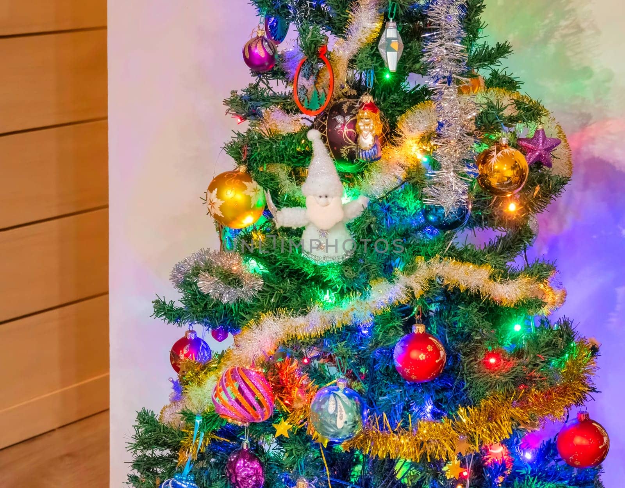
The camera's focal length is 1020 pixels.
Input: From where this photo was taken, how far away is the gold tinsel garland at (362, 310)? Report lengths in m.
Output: 1.20 meters
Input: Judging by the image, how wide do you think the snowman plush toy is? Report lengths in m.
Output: 0.11 meters
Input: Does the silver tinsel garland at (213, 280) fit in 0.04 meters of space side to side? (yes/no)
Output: No
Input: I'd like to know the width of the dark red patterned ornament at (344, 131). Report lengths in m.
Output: 0.08 meters
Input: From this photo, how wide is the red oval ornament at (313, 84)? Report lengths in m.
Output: 0.05 meters
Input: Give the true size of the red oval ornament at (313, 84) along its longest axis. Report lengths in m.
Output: 0.09 meters
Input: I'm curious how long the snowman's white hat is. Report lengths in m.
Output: 0.08 meters
